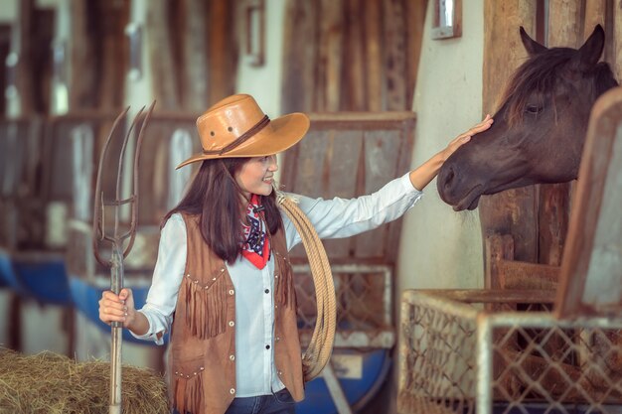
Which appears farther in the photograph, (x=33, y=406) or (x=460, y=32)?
(x=460, y=32)

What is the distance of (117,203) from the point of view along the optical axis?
17.0 ft

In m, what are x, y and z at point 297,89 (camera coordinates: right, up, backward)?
(-0.09, 0.75, -12.28)

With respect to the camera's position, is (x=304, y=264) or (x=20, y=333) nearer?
(x=304, y=264)

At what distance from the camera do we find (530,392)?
642 cm

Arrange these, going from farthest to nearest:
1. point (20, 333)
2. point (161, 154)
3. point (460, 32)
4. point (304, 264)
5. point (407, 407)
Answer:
1. point (20, 333)
2. point (161, 154)
3. point (304, 264)
4. point (460, 32)
5. point (407, 407)

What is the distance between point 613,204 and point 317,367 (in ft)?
5.87

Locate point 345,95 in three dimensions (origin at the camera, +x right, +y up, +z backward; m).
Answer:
(0.22, 0.70, -12.07)

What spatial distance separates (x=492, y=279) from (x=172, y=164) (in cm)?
804

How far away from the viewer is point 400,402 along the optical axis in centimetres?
511

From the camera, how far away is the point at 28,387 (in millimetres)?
5490

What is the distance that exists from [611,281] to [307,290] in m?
5.30

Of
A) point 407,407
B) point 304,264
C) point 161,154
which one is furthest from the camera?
point 161,154

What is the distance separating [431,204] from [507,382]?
1.84 meters

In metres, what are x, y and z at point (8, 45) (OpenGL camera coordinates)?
(-4.34, 2.33, -27.43)

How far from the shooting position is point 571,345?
459 centimetres

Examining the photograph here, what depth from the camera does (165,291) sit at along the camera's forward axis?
548 centimetres

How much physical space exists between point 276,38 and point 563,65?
7383 millimetres

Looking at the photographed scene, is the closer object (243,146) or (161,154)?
(243,146)

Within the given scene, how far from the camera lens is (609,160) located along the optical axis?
4.15 metres

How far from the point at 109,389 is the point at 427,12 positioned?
3.50 metres

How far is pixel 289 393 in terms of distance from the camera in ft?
18.3

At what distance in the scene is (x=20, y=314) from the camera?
20026 millimetres
